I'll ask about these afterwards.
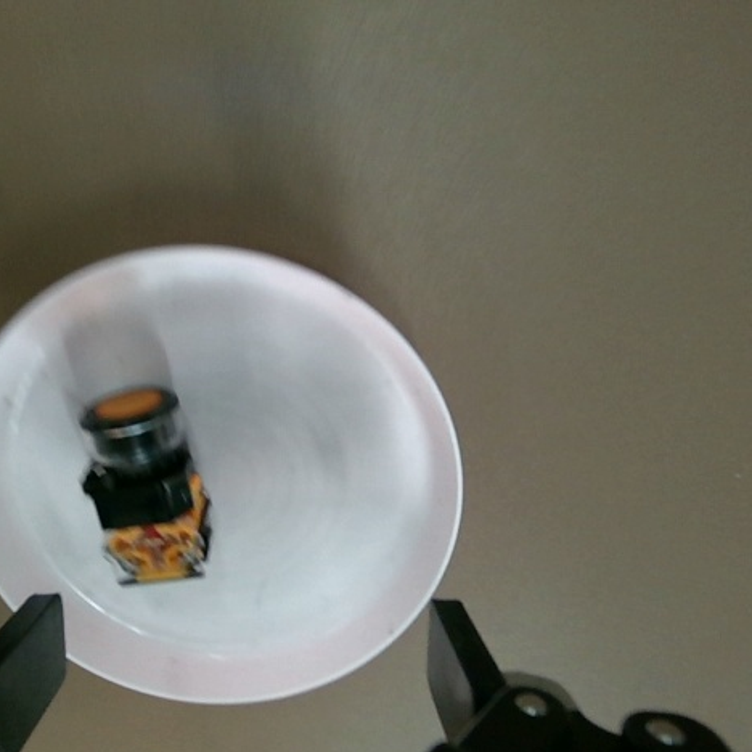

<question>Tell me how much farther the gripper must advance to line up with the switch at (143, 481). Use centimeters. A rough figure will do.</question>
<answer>5cm.</answer>
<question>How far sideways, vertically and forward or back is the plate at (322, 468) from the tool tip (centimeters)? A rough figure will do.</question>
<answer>Right 2cm, up 2cm, forward 8cm.</answer>
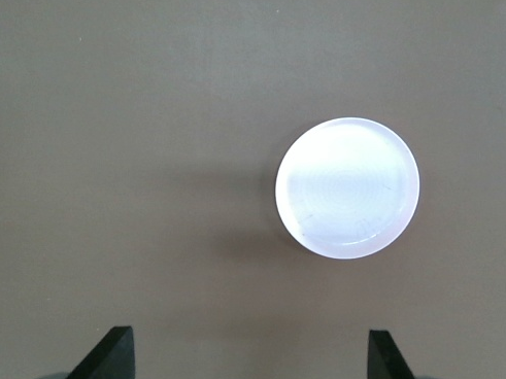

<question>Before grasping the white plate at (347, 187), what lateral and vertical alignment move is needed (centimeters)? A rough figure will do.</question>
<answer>Right 10cm, up 3cm.</answer>
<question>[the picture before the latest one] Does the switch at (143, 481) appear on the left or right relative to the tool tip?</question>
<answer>Left.</answer>
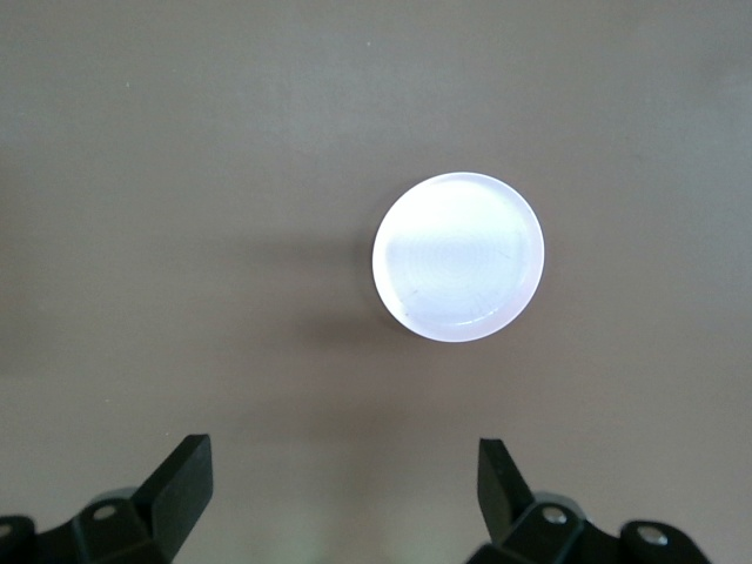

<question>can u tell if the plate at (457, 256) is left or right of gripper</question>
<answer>Right.</answer>
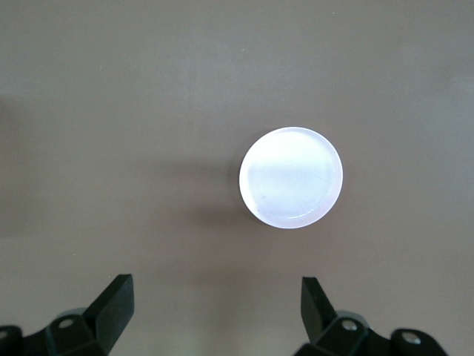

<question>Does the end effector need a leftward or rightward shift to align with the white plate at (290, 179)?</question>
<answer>Right.</answer>
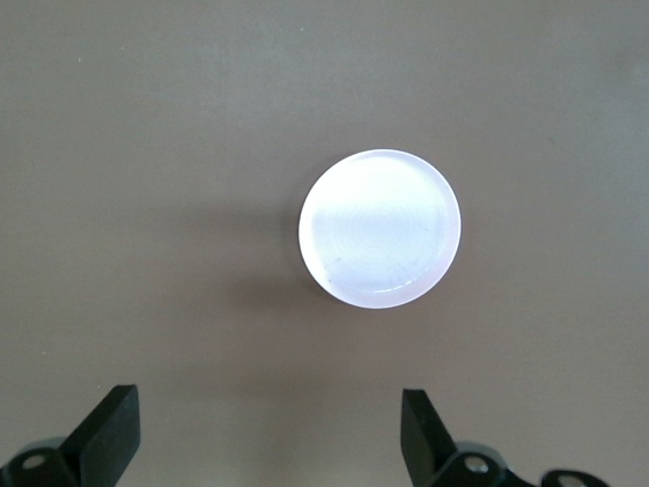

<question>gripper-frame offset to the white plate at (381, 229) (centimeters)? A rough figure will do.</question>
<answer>Right 10cm, up 3cm, forward 36cm.</answer>
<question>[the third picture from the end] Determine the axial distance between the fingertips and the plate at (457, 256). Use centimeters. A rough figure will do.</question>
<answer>34cm.</answer>
